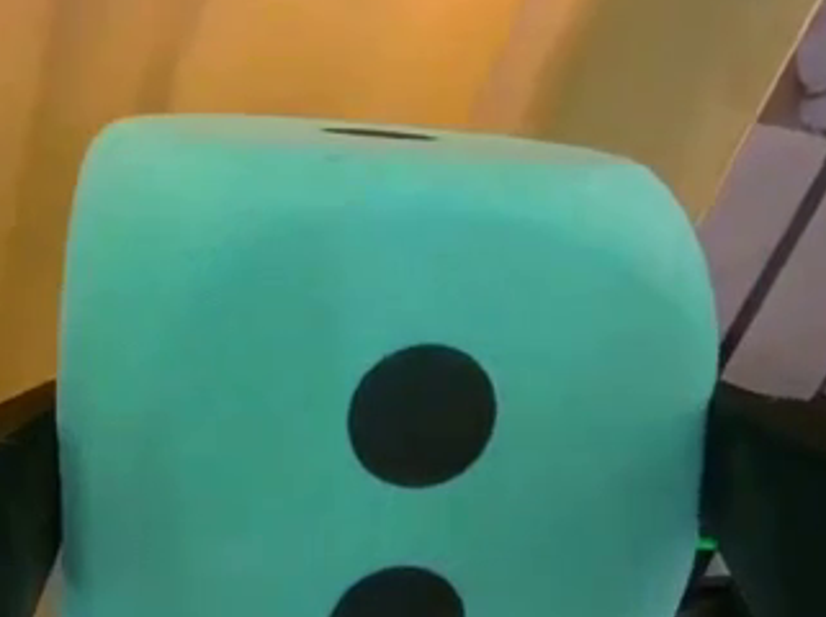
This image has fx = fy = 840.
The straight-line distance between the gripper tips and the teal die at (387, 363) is 2.2 cm.
